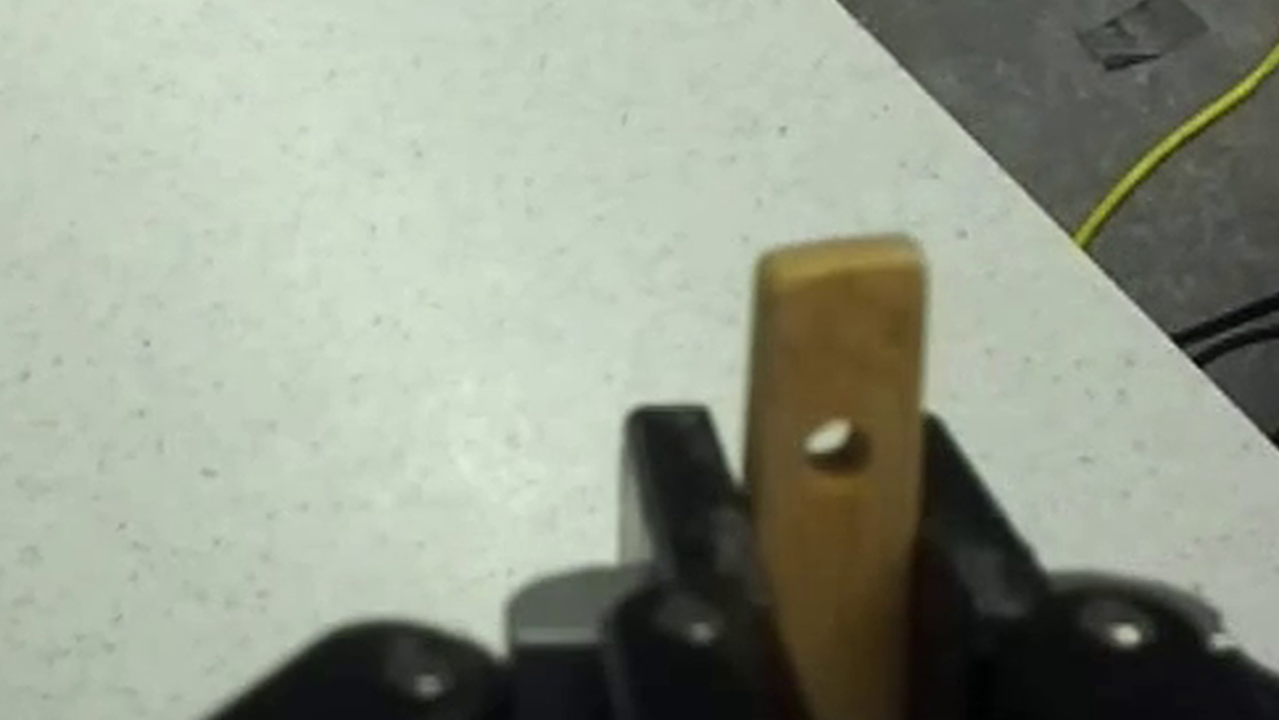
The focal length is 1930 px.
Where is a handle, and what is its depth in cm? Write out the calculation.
Position in the image: (839, 534)
Opposite edges: (751, 524), (918, 526)
Span in the image = √((918 - 751)² + (526 - 524)²) = 167 px
Actual span ≈ 1.3 cm
Distance from the camera = focal length · actual span / span in the image = 1930 · 1.3 / 167 = 15.0 cm
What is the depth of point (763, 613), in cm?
13.0
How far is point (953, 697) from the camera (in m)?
0.138
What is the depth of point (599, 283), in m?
0.428
